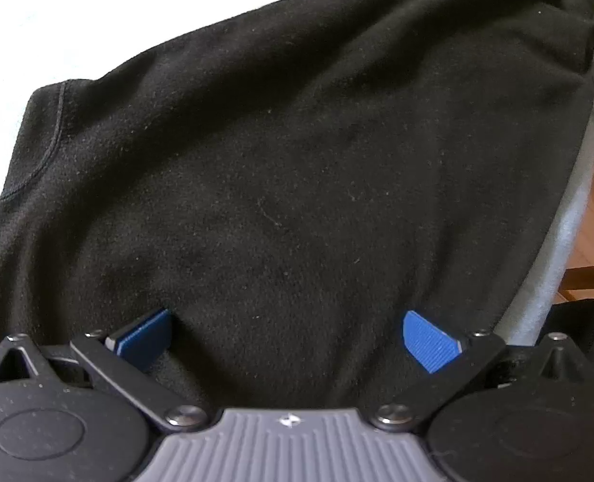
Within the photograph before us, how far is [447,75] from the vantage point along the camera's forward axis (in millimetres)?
154

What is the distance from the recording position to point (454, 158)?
5.88 inches

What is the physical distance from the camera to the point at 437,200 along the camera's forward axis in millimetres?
147

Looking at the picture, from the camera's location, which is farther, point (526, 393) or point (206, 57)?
point (206, 57)

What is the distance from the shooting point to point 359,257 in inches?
5.58

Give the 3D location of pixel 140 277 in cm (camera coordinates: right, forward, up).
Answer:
(-6.3, 13.4, -1.5)

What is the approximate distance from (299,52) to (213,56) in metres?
0.04

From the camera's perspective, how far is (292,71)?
149 mm

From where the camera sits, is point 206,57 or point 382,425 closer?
point 382,425

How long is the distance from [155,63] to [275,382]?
150mm

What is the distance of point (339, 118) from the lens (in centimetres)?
14.8

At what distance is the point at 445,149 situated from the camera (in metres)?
0.15

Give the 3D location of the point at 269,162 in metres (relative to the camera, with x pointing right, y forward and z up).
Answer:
(-0.011, 0.143, 0.032)

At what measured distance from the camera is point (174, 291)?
0.14 m

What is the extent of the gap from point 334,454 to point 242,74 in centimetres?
14.5

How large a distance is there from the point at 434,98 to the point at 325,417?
149mm

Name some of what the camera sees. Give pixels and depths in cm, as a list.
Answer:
- black sweatshirt (293, 171): 14.4 cm
